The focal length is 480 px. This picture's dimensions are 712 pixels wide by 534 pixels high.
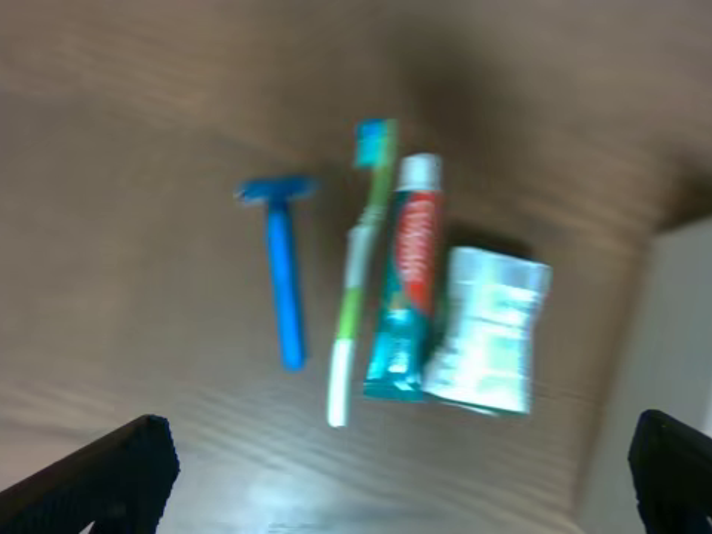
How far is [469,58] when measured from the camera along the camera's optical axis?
0.318 m

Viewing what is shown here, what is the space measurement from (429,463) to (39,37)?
357 millimetres

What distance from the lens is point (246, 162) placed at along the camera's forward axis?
0.306 metres

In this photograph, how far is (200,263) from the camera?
296 mm

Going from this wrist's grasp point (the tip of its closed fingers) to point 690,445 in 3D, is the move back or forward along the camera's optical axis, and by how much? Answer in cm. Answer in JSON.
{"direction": "back", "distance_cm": 2.2}

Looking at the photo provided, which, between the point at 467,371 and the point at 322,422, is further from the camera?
the point at 322,422

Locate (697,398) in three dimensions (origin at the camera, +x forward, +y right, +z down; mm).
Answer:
(207, 156, 60)

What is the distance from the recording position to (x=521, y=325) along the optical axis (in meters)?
0.264

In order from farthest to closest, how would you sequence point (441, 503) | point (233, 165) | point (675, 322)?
point (233, 165)
point (441, 503)
point (675, 322)

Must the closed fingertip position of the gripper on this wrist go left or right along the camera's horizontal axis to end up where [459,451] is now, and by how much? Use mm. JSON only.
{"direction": "right", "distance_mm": 56}

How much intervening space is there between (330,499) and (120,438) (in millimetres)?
224

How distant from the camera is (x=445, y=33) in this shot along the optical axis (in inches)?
12.59

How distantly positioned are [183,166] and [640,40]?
1.053 ft

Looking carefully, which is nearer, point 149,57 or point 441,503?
point 441,503

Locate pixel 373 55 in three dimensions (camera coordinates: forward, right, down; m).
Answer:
(0.317, 0.012, -0.139)

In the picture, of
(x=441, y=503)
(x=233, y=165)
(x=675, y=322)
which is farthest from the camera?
(x=233, y=165)

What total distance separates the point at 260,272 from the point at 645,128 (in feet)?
0.898

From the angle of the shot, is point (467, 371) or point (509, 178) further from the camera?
point (509, 178)

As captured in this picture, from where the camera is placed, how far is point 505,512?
0.279 m

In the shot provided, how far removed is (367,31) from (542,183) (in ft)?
0.502

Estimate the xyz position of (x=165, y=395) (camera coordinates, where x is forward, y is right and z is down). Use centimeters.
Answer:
(28.6, -11.0, 7.4)

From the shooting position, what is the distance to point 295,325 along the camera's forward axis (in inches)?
11.30

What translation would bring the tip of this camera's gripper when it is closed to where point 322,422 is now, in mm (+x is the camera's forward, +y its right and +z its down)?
(190, -25, 57)

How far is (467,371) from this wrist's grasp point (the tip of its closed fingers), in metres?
0.176

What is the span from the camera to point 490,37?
0.320 meters

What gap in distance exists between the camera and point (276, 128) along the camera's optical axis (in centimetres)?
30.9

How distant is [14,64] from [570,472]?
0.425 metres
